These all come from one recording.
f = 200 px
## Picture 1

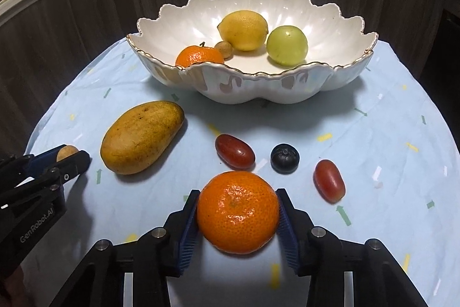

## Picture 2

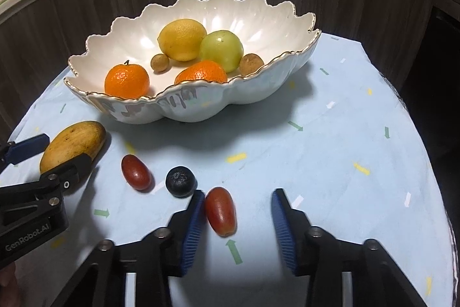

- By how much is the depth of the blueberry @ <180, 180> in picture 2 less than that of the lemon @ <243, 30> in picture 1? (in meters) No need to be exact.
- 0.08 meters
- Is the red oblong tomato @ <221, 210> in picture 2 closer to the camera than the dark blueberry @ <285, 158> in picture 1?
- yes
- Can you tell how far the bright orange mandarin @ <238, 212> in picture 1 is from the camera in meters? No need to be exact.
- approximately 0.09 meters
